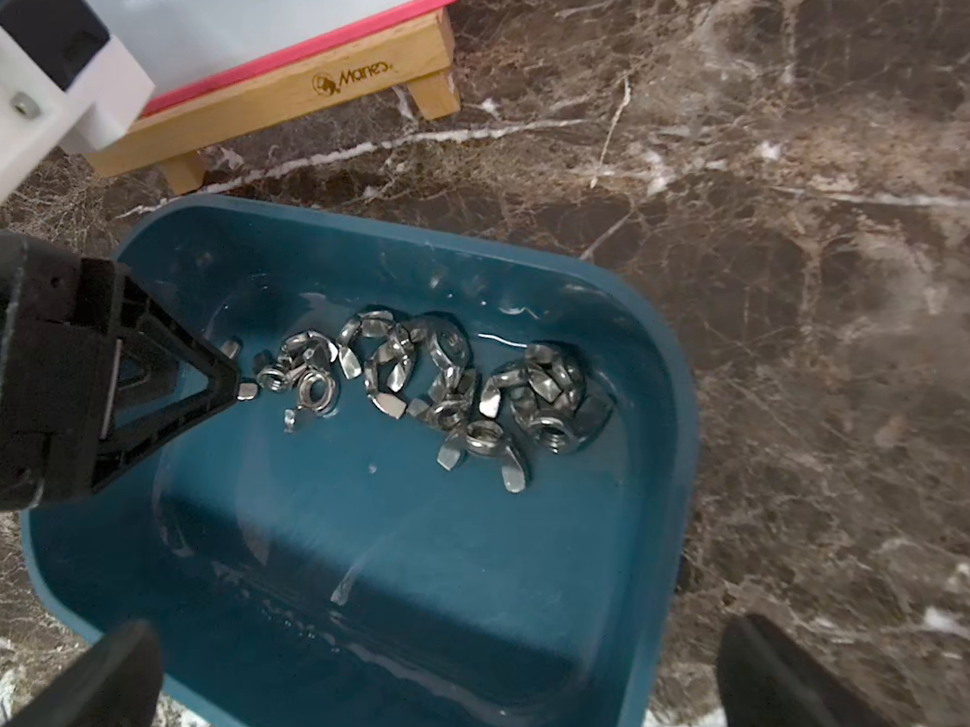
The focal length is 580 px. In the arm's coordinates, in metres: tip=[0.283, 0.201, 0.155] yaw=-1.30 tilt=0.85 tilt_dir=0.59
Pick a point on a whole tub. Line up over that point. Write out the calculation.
Whole tub: pixel (409, 624)
Spot straight below the gripper: (557, 593)
Offset right in the image ≈ -0.061 m
Offset up in the image ≈ -0.013 m
Image right, in the arm's axes = (cos(yaw), sin(yaw)) = (cos(-1.30), sin(-1.30)) = (0.267, -0.964)
Image up, in the arm's axes = (-sin(yaw), cos(yaw)) = (0.964, 0.267)
Move = offset right * image right + offset up * image up = -0.061 * (0.267, -0.964) + (-0.013) * (0.964, 0.267) = (-0.029, 0.055) m
New position = tip + move = (0.283, 0.201) + (-0.029, 0.055) = (0.254, 0.256) m
Length of the move = sqrt((-0.029)^2 + 0.055^2) = 0.062 m
Already lined up (within 0.02 m)? 0.062 >= 0.02, so no
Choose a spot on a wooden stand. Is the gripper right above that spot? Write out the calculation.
Wooden stand: pixel (403, 54)
Spot straight below the gripper: (557, 593)
Offset right in the image ≈ -0.043 m
Offset up in the image ≈ 0.197 m
Image right, in the arm's axes = (cos(yaw), sin(yaw)) = (cos(-1.30), sin(-1.30)) = (0.267, -0.964)
Image up, in the arm's axes = (-sin(yaw), cos(yaw)) = (0.964, 0.267)
Move = offset right * image right + offset up * image up = -0.043 * (0.267, -0.964) + 0.197 * (0.964, 0.267) = (0.178, 0.094) m
New position = tip + move = (0.283, 0.201) + (0.178, 0.094) = (0.461, 0.295) m
Length of the move = sqrt(0.178^2 + 0.094^2) = 0.201 m
Lined up (within 0.02 m)? 0.201 >= 0.02, so no
